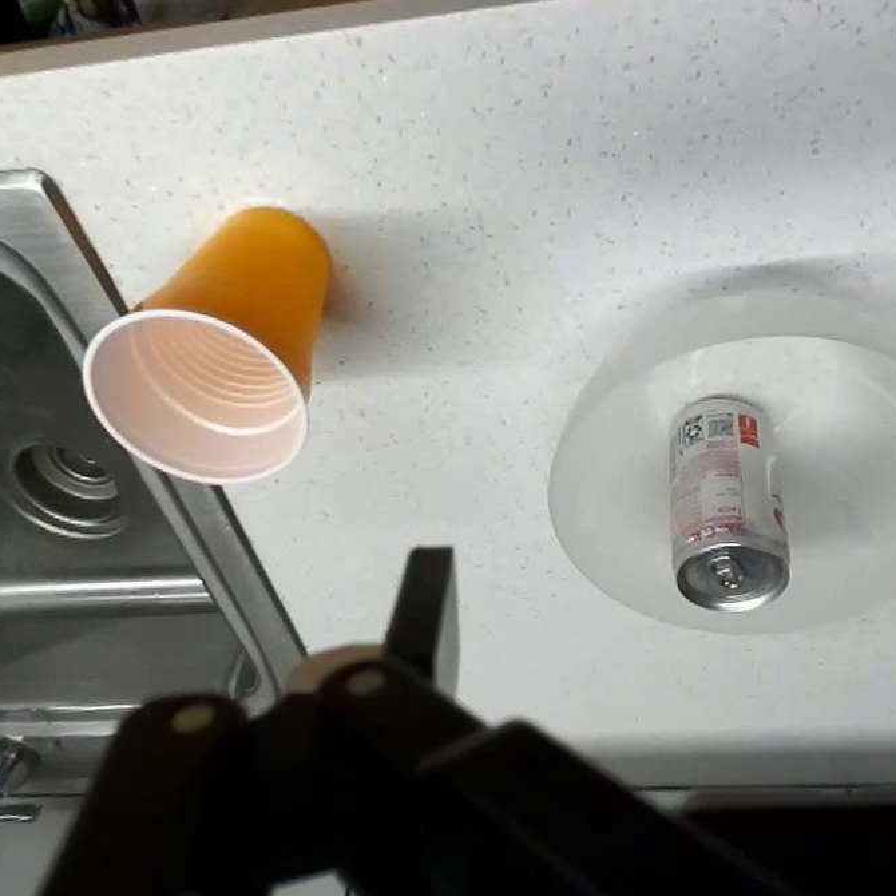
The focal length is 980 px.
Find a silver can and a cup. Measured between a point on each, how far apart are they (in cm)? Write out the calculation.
Silver can: pixel (725, 506), depth: about 46.9 cm
Cup: pixel (197, 365), depth: about 44.5 cm
Gap in the image plane: about 25.2 cm
Depth gap = 46.9 - 44.5 = 2.4 cm
Total distance = sqrt(gap in the image plane^2 + depth gap^2) = sqrt(25.2^2 + 2.4^2) = 25.3 cm
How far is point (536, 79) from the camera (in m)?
0.425
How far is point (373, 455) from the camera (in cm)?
58.5
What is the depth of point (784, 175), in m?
0.443
